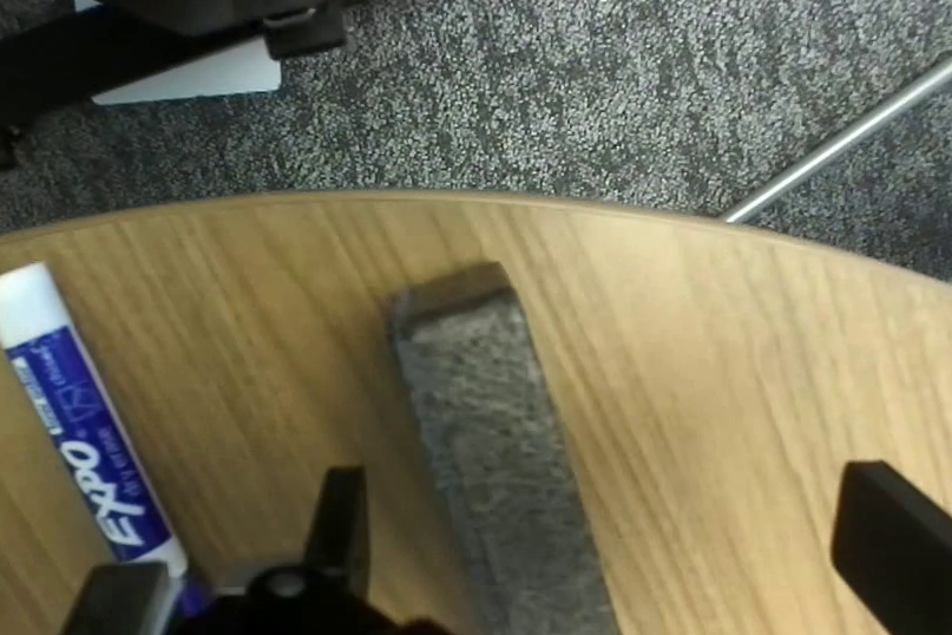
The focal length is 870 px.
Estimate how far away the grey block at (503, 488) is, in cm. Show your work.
Actual span: about 2.9 cm
Endpoints: (447, 506), (570, 468)
Apparent span = sqrt((570 - 447)^2 + (506 - 468)^2) = 129 px
Depth = focal length * actual span / apparent span = 870 * 2.9 / 129 = 19.6 cm
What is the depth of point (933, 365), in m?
0.23
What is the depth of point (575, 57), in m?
0.90
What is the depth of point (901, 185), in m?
0.93
